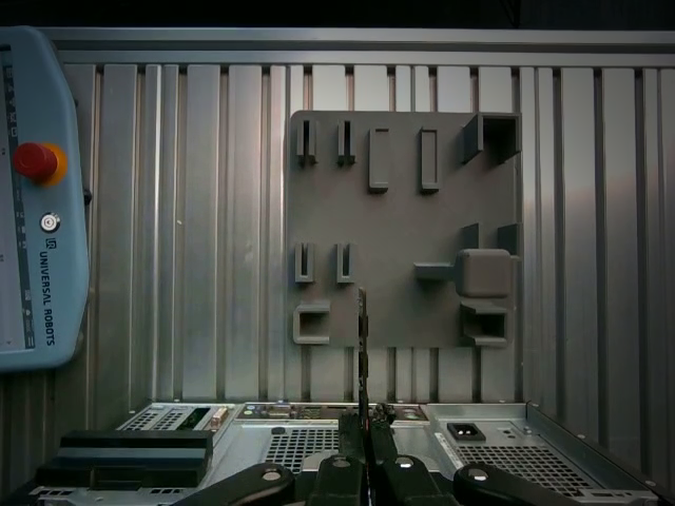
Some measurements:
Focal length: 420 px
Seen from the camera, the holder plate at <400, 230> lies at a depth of 382 mm.
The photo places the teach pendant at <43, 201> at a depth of 347 mm.
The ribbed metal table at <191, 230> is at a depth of 387 mm.
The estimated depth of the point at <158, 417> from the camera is 338 mm.
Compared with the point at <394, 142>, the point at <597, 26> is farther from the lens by 852 mm.
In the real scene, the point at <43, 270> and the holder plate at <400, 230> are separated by 308 mm, point to point.
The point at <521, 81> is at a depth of 394 mm.
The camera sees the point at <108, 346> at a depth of 384 mm.
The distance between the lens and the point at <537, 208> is 391 mm.
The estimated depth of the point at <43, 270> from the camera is 348 mm.
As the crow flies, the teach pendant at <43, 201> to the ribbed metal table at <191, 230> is 120 mm.
